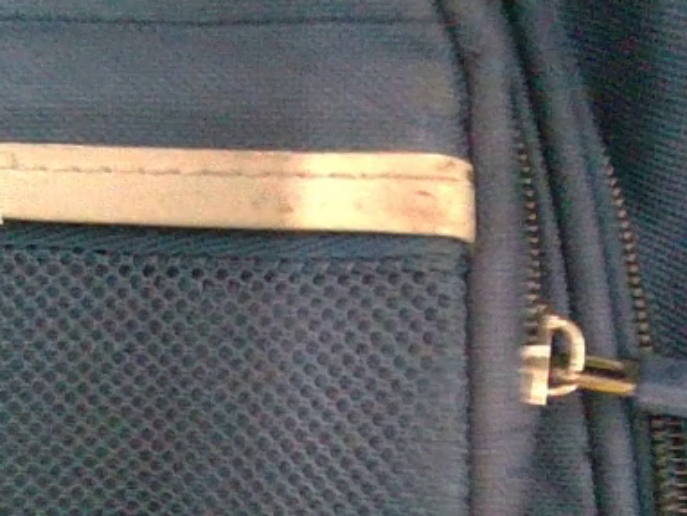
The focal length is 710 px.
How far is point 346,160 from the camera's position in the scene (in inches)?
3.47

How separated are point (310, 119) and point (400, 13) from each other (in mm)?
18

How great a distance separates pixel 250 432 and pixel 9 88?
0.056m

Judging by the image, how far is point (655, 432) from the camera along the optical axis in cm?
9.6

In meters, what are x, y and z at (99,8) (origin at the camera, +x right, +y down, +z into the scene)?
(-0.032, -0.033, 0.097)

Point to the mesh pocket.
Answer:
(130, 410)

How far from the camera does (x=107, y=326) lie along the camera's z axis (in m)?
0.091

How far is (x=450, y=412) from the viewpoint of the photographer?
0.083m

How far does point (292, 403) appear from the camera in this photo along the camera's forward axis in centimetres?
8.5

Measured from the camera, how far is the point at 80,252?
0.305 feet

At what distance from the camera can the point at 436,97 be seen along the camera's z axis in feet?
0.291

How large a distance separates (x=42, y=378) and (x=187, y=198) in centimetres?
3.0

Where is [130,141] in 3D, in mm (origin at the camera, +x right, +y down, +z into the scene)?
(-27, -15, 92)

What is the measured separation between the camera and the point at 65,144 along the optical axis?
0.304 ft

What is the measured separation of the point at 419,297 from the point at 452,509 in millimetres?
25
